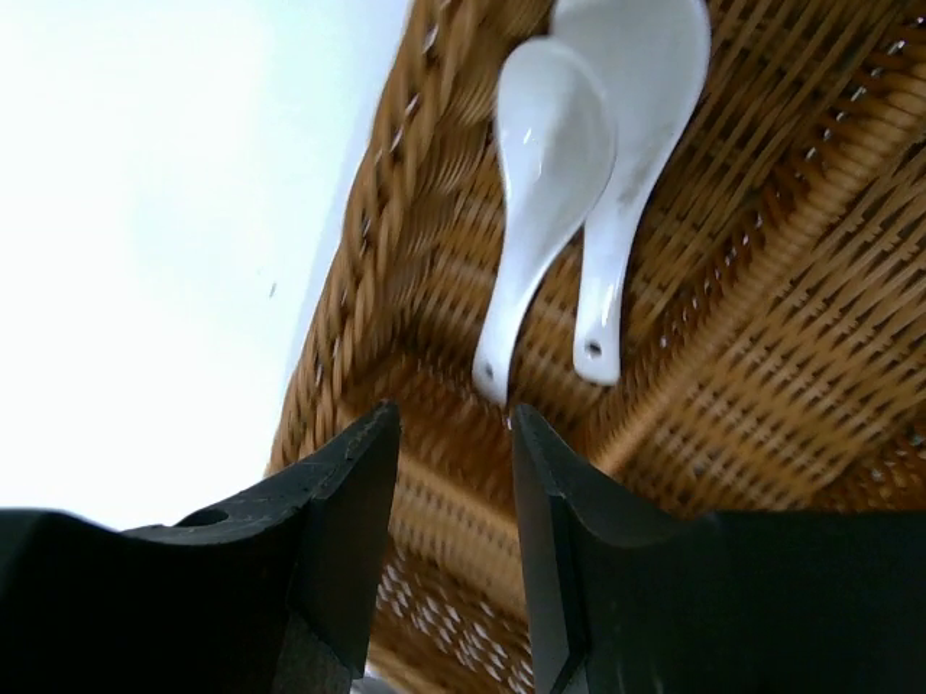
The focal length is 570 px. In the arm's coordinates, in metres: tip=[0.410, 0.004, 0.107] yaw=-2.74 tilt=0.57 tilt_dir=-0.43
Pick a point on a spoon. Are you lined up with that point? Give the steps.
Spoon: at (554, 130)
Going straight down, the gripper lands at: (546, 306)
Offset right in the picture ≈ 0.006 m
Offset up in the picture ≈ 0.066 m
Picture right, in the arm's axes = (cos(yaw), sin(yaw)) = (cos(-2.74), sin(-2.74)) = (-0.920, -0.391)
Picture up, in the arm's axes = (-sin(yaw), cos(yaw)) = (0.391, -0.920)
Move = offset right × picture right + offset up × picture up = 0.006 × (-0.920, -0.391) + 0.066 × (0.391, -0.920) = (0.020, -0.063) m
Goal = tip + move = (0.410, 0.004) + (0.020, -0.063) = (0.430, -0.059) m
Length of the move = √(0.020² + (-0.063)²) = 0.066 m
Lined up (within 0.02 m)? 0.066 ≥ 0.02, so no
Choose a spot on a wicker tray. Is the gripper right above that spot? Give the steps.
Wicker tray: at (770, 391)
Going straight down, the gripper lands at: (546, 306)
Offset right in the picture ≈ 0.081 m
Offset up in the picture ≈ -0.020 m
Picture right, in the arm's axes = (cos(yaw), sin(yaw)) = (cos(-2.74), sin(-2.74)) = (-0.920, -0.391)
Picture up, in the arm's axes = (-sin(yaw), cos(yaw)) = (0.391, -0.920)
Move = offset right × picture right + offset up × picture up = 0.081 × (-0.920, -0.391) + (-0.020) × (0.391, -0.920) = (-0.082, -0.013) m
Goal = tip + move = (0.410, 0.004) + (-0.082, -0.013) = (0.328, -0.009) m
Length of the move = √((-0.082)² + (-0.013)²) = 0.083 m
Lined up (within 0.02 m)? 0.083 ≥ 0.02, so no
